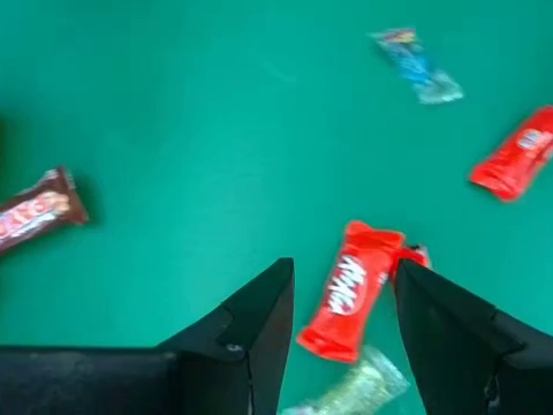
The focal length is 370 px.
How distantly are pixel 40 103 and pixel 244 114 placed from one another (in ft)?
0.521

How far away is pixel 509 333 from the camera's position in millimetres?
60

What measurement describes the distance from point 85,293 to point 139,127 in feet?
0.414

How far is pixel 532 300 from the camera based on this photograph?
0.815ft

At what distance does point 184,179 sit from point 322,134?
0.354 feet

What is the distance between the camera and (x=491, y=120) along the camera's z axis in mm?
279

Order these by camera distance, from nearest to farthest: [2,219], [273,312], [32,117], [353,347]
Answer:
[273,312], [353,347], [2,219], [32,117]

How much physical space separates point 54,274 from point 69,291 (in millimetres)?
16

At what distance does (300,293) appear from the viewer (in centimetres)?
25.7

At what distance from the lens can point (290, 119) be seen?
28.7cm

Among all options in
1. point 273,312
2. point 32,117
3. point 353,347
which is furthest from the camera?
point 32,117

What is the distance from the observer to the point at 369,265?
0.241 meters

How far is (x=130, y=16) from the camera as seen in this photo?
31.4 cm

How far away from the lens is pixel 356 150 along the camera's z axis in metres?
0.279

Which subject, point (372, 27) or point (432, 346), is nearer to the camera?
point (432, 346)

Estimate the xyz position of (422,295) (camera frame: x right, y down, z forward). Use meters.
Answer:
(0.032, 0.019, 0.080)

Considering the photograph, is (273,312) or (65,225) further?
(65,225)

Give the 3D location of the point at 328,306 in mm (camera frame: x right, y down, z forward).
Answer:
(34, 63, 237)

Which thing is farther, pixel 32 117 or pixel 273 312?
pixel 32 117

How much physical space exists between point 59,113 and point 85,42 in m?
0.064

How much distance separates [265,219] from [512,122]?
205 millimetres

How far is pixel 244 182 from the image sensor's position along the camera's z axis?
0.277 meters

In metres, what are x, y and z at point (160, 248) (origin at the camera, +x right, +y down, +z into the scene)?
(-0.081, 0.029, 0.269)
